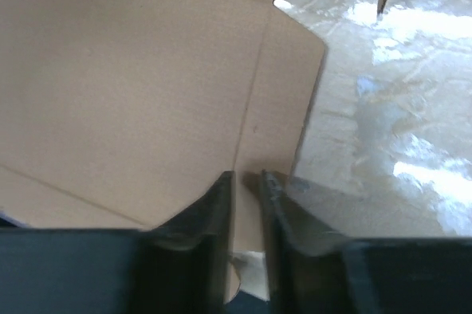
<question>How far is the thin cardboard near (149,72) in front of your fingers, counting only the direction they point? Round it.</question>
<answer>5 centimeters.</answer>
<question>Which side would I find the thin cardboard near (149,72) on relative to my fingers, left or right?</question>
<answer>From what I can see, left.</answer>
